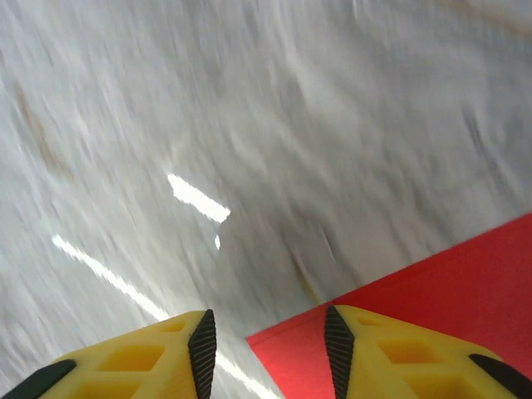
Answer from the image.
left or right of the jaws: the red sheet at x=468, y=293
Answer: Right
